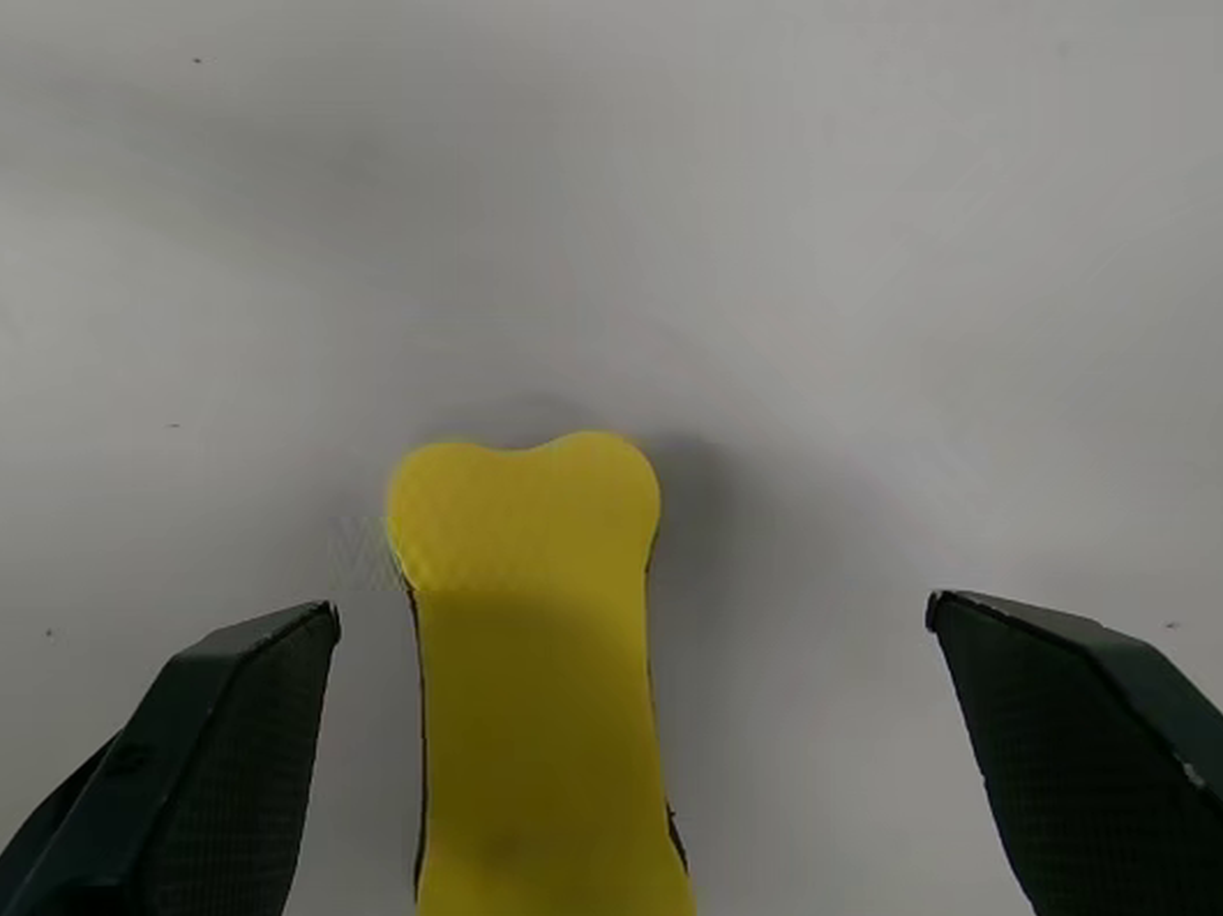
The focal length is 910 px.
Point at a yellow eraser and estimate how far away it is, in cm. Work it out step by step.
Location: (552, 854)
Endpoints: (426, 723), (652, 705)
Size in the image = √((652 - 426)² + (723 - 705)²) = 227 px
Real size ≈ 3.0 cm
Depth = focal length × real size / size in the image = 910 × 3.0 / 227 = 12.0 cm
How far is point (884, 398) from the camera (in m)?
0.147
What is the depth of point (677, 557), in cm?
14.1
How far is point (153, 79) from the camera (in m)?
0.145
